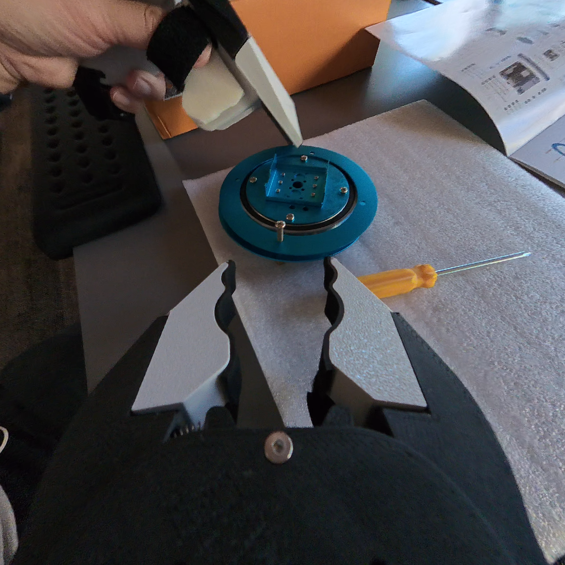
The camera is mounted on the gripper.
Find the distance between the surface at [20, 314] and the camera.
Looks like 96.1 centimeters.
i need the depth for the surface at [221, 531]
Roughly 4.0 centimeters.
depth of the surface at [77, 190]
Maybe 20.1 centimeters.
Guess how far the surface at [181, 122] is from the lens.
Roughly 25.0 centimeters.
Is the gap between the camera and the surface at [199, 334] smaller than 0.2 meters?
Yes.
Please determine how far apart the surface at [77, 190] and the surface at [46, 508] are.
23.6 centimeters or so.
